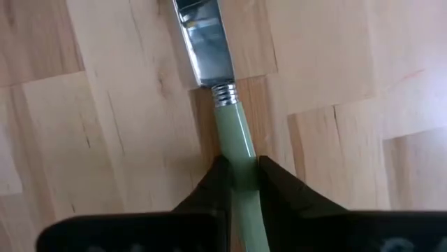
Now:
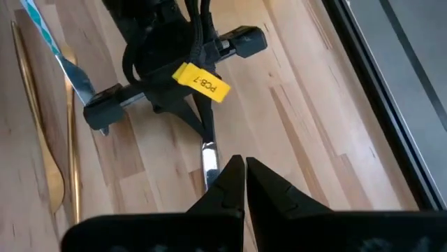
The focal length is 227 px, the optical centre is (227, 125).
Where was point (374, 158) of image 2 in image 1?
out of view
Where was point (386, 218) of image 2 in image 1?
on the gripper
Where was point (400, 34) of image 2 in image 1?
out of view
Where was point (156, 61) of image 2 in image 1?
out of view
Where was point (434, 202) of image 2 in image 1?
out of view
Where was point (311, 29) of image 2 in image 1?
out of view
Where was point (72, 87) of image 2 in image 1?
out of view
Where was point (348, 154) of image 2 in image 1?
out of view
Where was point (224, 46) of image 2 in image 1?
out of view
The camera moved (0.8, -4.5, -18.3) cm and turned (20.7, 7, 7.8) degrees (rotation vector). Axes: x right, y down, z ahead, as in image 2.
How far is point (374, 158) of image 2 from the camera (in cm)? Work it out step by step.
Same point in image 1: out of view, so can't triangulate
Estimated depth ≈ 31.3 cm
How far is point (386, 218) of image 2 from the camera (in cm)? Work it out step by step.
Same point in image 1: it moves with the camera, so can't triangulate
Estimated depth ≈ 3.6 cm
